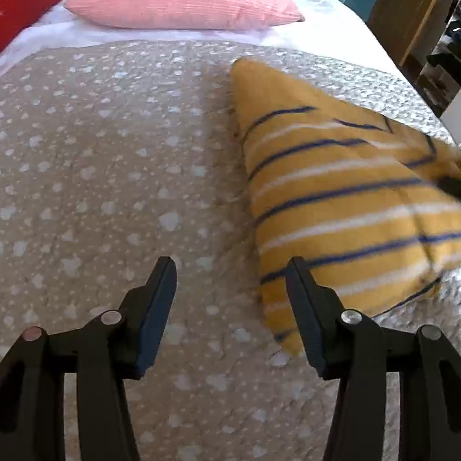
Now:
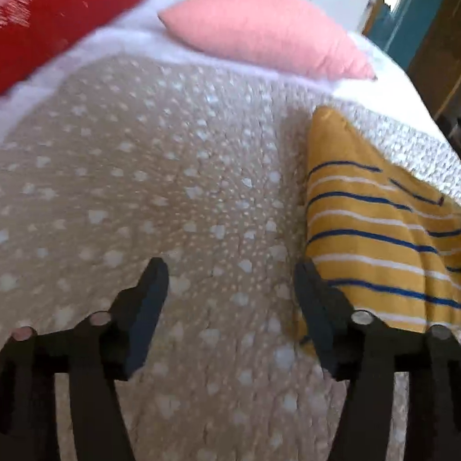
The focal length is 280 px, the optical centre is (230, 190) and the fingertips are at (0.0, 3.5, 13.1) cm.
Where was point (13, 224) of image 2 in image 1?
out of view
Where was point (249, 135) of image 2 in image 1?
[152, 103]
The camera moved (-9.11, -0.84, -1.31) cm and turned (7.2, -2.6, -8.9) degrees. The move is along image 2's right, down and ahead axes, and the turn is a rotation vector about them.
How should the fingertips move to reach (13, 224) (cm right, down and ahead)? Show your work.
In image 1: out of view, so can't triangulate
Estimated depth ~ 19.4 cm
Right of the camera ~ -19.5 cm
Down from the camera ~ 3.1 cm
Offset = (right, down, depth) - fingertips = (-19.5, 3.1, 19.4) - (0.0, 3.5, 13.1) = (-19.5, -0.4, 6.3) cm
Between the fingers? no
